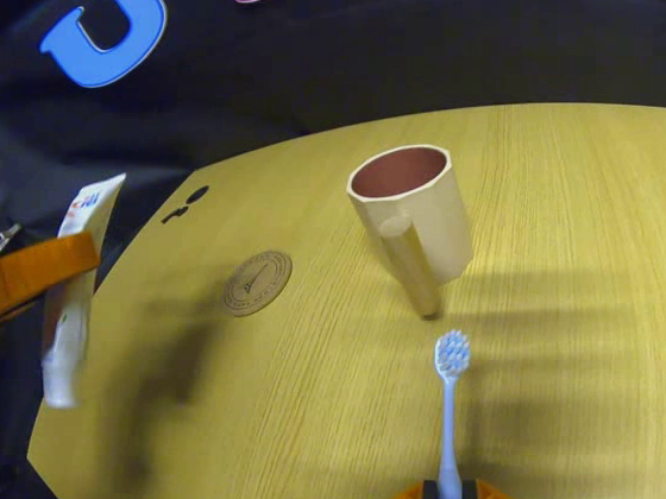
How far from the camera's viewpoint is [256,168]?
0.677m

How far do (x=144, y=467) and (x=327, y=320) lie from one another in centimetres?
25.9

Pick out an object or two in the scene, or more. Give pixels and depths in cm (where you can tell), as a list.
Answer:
- coaster (258, 280): 41.0 cm
- cup (410, 210)
- light blue toothbrush (448, 408)
- tube (73, 288)

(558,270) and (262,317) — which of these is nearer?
(558,270)

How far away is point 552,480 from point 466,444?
59 millimetres

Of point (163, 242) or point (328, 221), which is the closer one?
point (328, 221)

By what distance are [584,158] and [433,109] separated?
26.3cm

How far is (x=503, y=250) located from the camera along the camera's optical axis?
0.976 ft

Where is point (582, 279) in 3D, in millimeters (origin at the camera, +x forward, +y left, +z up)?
(241, -184, -20)

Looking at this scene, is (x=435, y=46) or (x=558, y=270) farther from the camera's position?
(x=435, y=46)

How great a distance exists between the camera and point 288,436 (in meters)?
0.253

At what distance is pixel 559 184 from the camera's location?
331mm

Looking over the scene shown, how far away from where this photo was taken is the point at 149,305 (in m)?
0.497

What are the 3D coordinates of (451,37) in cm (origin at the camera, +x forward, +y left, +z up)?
(41.9, -12.3, 32.8)

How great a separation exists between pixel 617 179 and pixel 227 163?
0.699 meters

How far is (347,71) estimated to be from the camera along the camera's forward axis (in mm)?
516

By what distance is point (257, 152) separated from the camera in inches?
29.15

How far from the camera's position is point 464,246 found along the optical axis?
290 millimetres
